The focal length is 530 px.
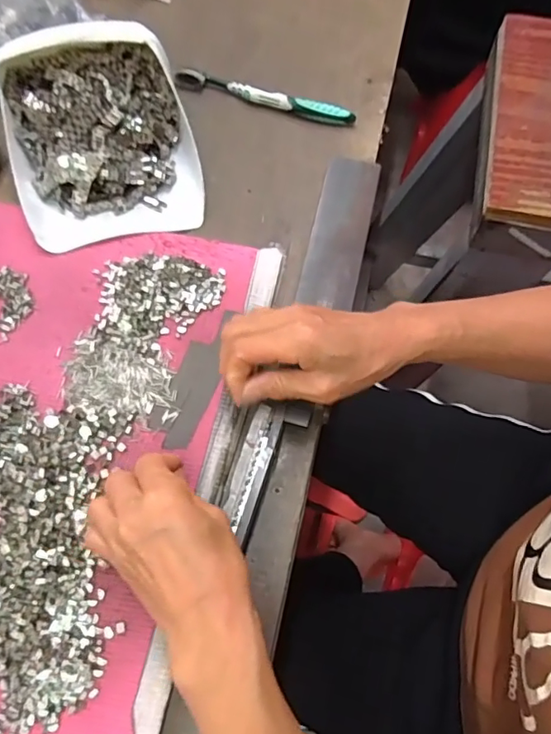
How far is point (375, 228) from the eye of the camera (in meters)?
1.044

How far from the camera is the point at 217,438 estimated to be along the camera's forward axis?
393mm

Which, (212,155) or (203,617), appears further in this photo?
(212,155)

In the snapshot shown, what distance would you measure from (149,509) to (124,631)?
0.108m

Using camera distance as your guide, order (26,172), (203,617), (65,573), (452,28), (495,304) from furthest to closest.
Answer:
1. (452,28)
2. (26,172)
3. (495,304)
4. (65,573)
5. (203,617)

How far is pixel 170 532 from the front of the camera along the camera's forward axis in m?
0.290

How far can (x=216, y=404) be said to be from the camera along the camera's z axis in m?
0.402

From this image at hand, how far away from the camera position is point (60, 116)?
475 millimetres

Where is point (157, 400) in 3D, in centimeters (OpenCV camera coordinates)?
(-9.1, 2.9, 40.6)

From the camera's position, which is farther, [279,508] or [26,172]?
[26,172]

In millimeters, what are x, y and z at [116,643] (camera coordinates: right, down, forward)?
(-104, 183, 334)

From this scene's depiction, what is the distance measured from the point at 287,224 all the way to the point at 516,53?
0.387 m

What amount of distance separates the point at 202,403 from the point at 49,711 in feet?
0.730

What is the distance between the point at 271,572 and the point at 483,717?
20.8cm

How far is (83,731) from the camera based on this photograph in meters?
0.313

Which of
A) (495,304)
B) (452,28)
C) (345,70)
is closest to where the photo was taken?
(495,304)

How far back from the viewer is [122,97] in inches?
19.12

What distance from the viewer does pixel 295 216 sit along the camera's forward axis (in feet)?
1.622

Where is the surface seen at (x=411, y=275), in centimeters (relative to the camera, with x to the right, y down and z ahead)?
(31.7, -20.3, 123.1)

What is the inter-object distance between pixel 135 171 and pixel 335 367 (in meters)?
0.271

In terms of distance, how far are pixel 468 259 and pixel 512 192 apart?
90 mm

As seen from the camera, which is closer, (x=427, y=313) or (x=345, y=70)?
(x=427, y=313)

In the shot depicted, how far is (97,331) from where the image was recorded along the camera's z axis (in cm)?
42.9
